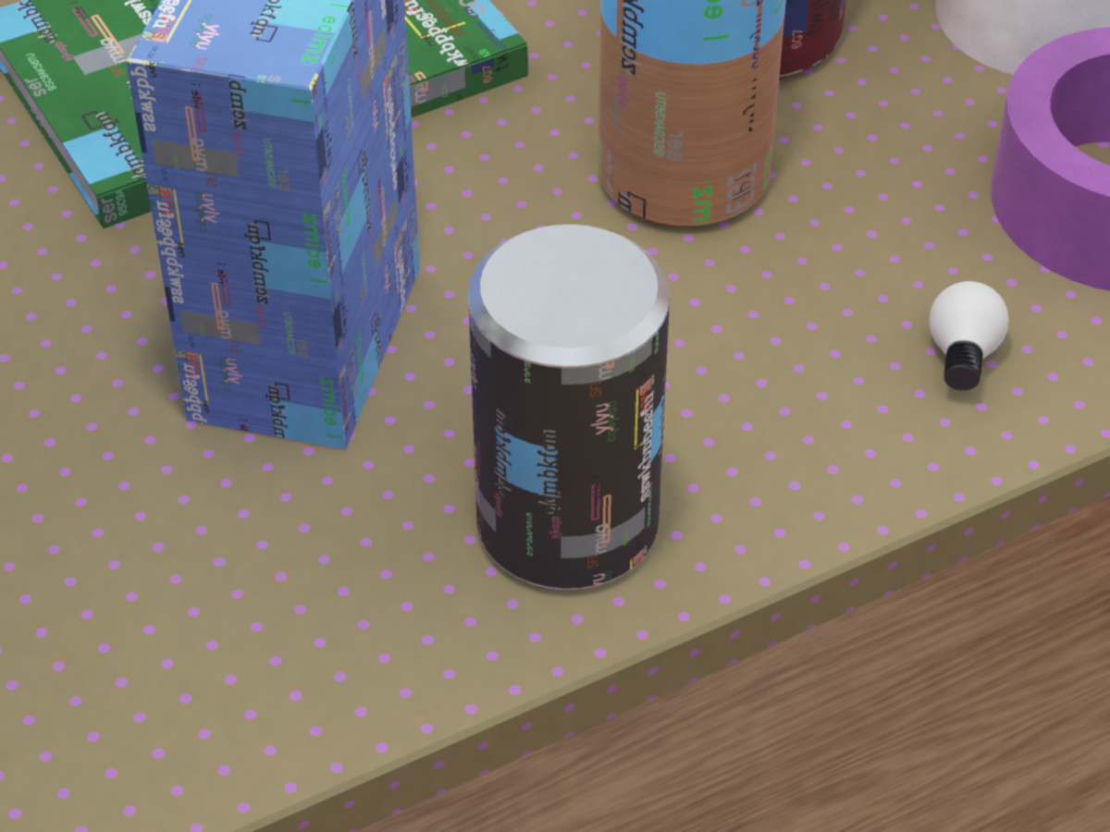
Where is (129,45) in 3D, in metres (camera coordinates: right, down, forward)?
(-0.184, -0.160, 1.026)

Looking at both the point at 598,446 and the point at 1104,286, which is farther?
the point at 1104,286

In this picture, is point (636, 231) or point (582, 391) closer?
point (582, 391)

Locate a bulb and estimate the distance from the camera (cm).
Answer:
(968,330), 89.9 cm

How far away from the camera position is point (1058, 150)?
93.3 centimetres

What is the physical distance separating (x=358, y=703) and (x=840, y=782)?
0.872m

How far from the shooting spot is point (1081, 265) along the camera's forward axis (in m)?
0.944

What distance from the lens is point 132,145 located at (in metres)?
0.981

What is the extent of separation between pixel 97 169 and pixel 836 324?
30.7cm

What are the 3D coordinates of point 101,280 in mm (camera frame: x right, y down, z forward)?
(-182, -54, 952)

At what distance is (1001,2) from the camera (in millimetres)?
1018

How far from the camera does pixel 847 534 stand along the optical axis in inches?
33.93

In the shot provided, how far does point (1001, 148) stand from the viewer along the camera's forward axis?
963 millimetres

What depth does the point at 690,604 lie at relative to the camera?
840 mm

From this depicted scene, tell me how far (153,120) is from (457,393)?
0.585 ft

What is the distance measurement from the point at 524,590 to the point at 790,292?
184 mm

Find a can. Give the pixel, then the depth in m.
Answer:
[568, 403], 0.769 m

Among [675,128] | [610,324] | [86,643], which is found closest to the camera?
[610,324]

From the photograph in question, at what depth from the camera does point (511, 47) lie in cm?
102.5
